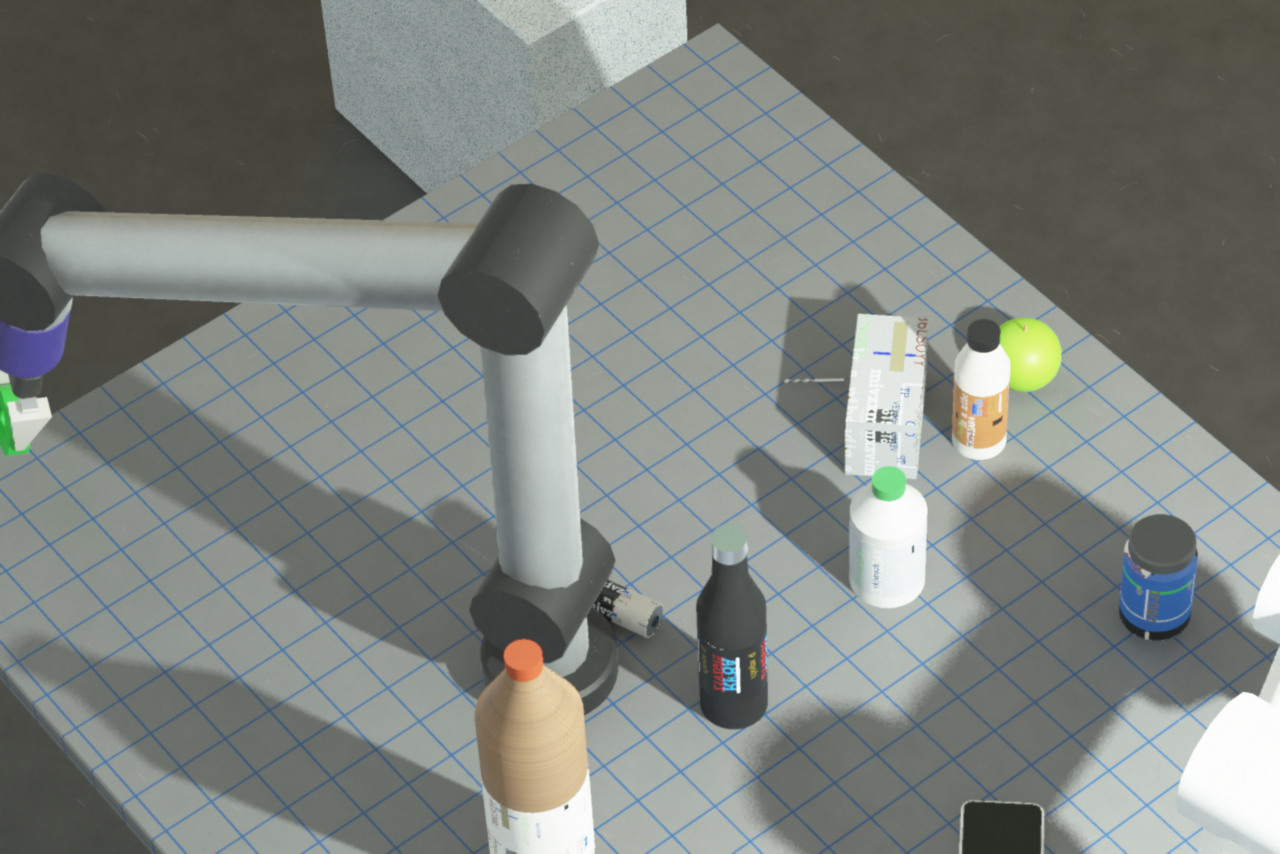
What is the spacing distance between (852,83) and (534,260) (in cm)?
213.0

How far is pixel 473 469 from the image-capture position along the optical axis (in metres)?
3.571

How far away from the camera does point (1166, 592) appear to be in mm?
3355

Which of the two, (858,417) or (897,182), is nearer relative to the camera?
(858,417)

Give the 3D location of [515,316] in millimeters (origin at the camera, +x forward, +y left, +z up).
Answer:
(2974, 96, 85)

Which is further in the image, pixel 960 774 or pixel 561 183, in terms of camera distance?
pixel 561 183

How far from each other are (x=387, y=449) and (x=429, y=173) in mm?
1349

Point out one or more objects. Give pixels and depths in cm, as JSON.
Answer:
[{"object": "battery", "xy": [629, 609], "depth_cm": 342.1}, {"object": "bottle", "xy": [533, 759], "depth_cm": 307.6}]

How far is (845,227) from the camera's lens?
147.69 inches

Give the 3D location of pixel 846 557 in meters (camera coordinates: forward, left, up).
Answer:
(3.488, -0.187, -0.118)

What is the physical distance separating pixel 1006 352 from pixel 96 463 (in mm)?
852

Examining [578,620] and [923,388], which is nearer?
[578,620]

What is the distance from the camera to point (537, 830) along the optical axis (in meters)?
3.152

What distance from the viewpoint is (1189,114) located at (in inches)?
196.16

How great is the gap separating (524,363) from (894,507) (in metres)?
0.466

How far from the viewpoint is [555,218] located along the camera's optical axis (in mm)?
2992

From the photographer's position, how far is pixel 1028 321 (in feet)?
11.751

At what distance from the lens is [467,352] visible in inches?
144.27
